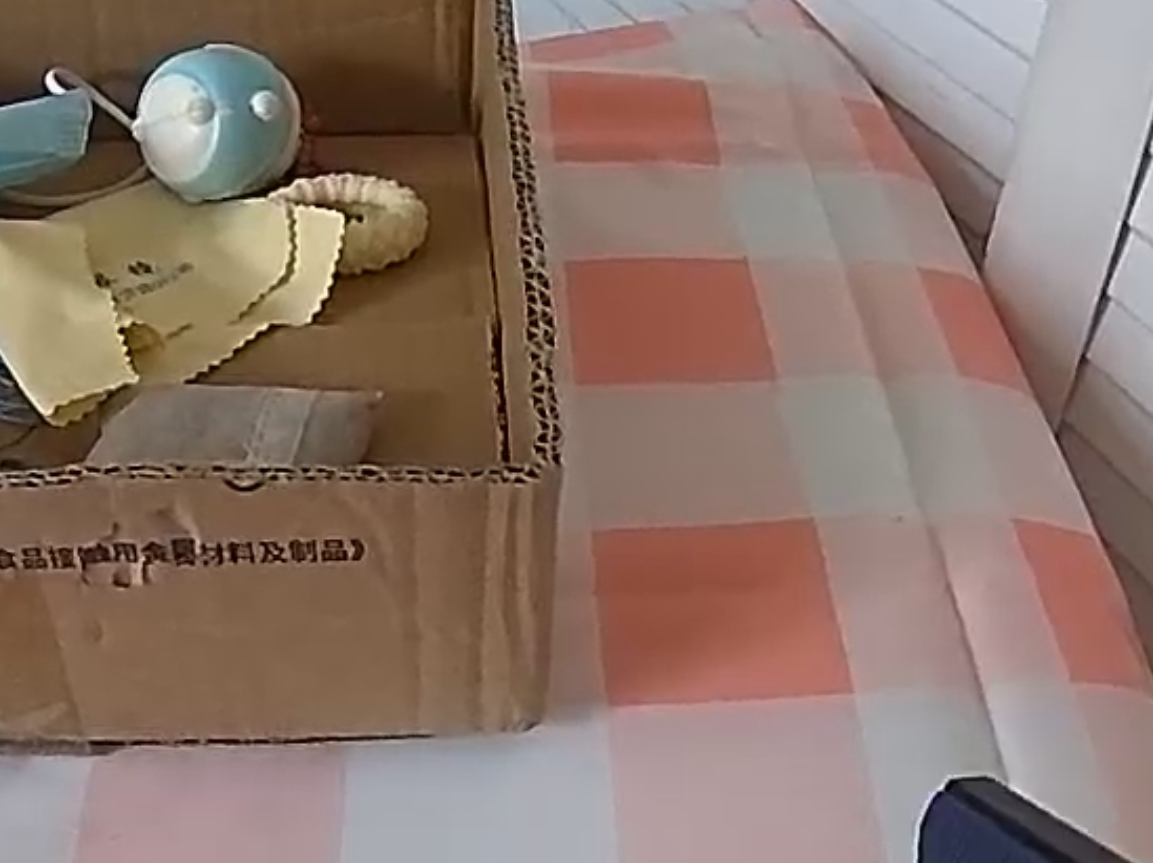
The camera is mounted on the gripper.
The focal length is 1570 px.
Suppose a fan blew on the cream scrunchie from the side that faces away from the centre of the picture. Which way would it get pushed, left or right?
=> right
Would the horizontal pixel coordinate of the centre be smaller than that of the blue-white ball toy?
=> no
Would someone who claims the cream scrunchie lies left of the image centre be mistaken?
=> no
